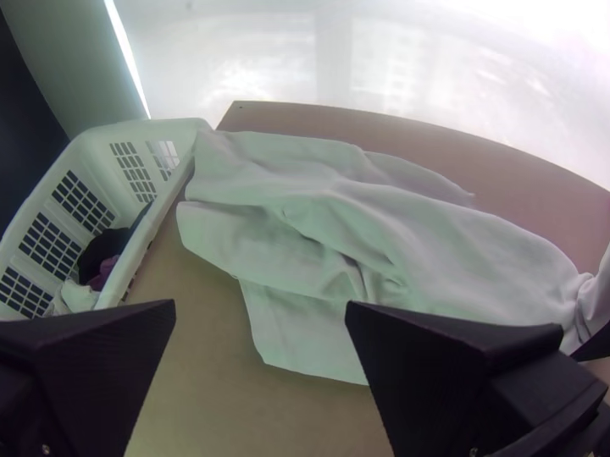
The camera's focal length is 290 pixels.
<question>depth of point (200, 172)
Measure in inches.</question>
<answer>Maybe 14.3 in.</answer>
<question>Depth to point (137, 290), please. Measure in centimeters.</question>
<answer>That's 30.4 cm.</answer>
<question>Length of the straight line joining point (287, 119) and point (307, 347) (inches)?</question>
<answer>They're about 14.8 in apart.</answer>
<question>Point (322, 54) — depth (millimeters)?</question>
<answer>603 mm, roughly.</answer>
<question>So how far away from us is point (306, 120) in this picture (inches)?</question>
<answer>19.2 in, roughly.</answer>
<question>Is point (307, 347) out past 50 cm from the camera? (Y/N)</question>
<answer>N</answer>
